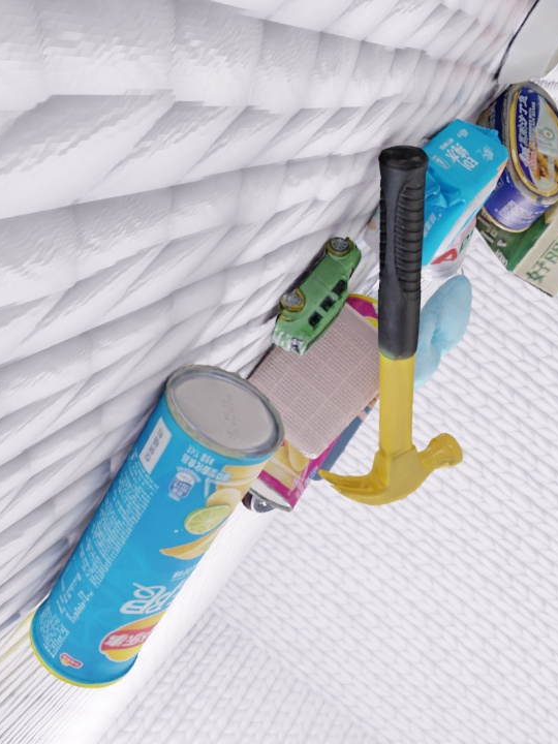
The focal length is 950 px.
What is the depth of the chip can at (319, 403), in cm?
89.8
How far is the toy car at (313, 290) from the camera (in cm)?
65.5
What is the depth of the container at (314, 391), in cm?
76.3
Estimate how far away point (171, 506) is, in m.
0.517
